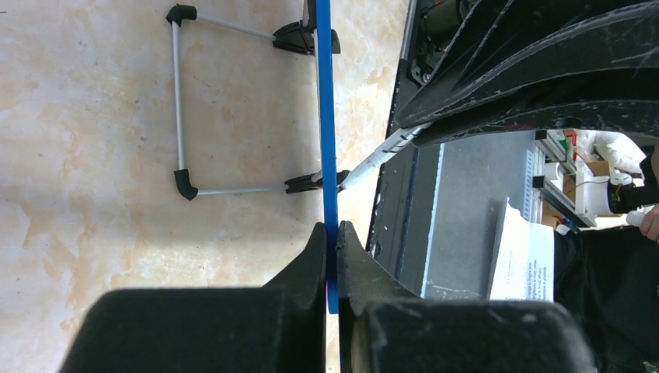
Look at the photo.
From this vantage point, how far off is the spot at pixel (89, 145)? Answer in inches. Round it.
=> approximately 9 inches
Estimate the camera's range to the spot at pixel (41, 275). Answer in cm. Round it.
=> approximately 21 centimeters
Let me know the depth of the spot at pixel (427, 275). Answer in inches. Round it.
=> approximately 19 inches
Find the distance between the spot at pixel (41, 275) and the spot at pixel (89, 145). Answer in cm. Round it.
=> approximately 9 centimeters
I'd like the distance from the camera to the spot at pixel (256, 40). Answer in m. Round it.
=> approximately 0.32 meters
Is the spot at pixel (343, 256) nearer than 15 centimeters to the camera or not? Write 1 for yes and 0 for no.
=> 1
